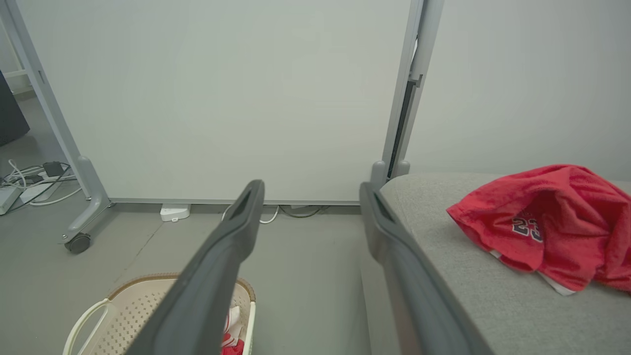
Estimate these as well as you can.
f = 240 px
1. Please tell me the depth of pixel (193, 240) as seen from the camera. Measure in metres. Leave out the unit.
0.772
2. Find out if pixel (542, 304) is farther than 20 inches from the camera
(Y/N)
N
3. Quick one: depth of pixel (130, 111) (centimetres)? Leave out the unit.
66.5
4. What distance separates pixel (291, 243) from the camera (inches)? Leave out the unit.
30.6
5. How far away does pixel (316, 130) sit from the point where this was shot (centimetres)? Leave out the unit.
70.4
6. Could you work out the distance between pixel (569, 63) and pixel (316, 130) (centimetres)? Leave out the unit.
70.2
